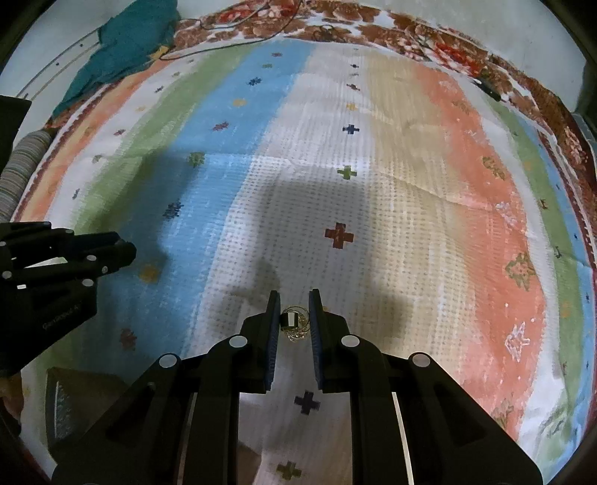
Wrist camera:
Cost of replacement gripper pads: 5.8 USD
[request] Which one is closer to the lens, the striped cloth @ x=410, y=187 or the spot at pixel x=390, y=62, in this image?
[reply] The striped cloth @ x=410, y=187.
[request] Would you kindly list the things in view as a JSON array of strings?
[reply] ["black gripper jaws", "small gold-coloured object", "striped cloth", "brown floral fabric", "teal cloth", "dark cable"]
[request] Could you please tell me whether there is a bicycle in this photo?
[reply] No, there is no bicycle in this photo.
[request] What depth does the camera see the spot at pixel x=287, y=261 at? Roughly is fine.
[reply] 152 millimeters.
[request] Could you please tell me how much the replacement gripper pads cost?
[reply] 5.8 USD
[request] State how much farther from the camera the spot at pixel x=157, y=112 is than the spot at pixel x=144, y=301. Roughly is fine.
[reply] 103 millimeters.
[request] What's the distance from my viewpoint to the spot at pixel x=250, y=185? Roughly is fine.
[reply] 179 millimeters.
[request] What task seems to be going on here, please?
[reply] Gripping a small gold-coloured object
